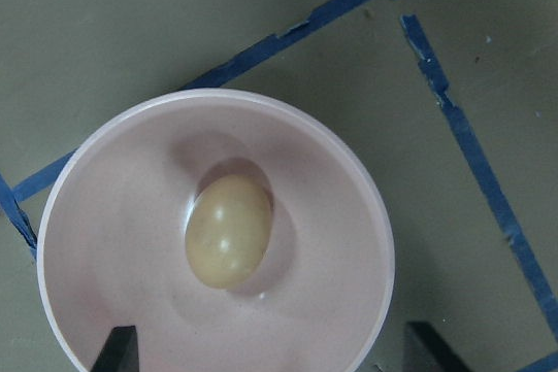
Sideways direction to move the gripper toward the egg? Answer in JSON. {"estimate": "left"}
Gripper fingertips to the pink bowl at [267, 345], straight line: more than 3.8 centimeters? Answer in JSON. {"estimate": true}
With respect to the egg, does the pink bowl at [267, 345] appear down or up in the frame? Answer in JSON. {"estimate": "down"}
